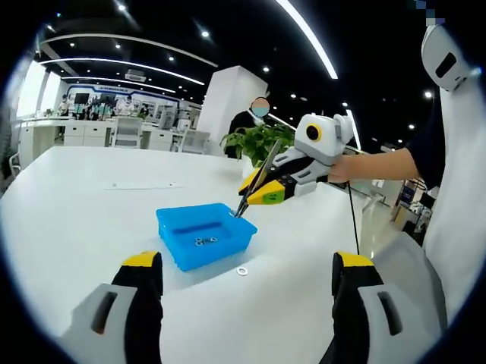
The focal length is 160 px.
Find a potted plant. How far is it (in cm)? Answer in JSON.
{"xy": [254, 143], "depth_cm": 74.4}
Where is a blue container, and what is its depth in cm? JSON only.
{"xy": [203, 234], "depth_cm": 31.7}
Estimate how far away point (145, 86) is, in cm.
412.8
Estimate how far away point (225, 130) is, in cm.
324.2
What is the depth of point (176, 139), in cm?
263.0
